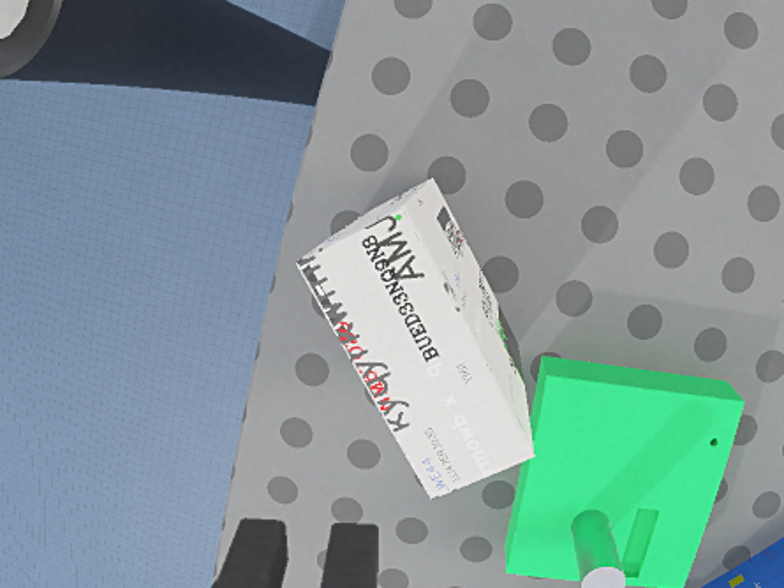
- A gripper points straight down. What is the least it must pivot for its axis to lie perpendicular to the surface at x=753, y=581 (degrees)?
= 90
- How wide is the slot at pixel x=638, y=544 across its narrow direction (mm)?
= 12
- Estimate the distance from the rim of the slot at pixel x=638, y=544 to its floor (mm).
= 5
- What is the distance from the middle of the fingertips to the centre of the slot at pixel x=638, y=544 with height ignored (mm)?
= 170
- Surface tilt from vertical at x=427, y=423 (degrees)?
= 90
